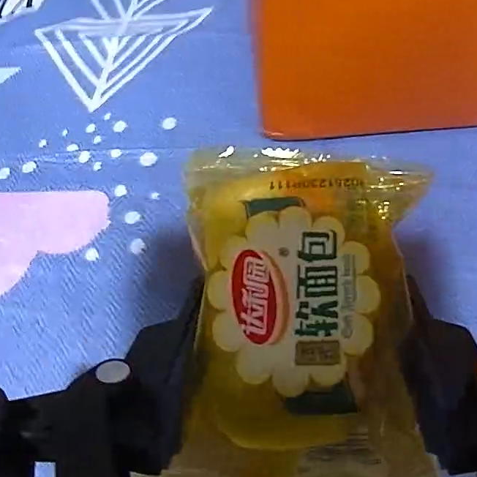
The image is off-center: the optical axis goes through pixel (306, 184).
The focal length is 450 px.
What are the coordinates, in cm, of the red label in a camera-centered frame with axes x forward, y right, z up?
(9.3, -1.0, -2.4)
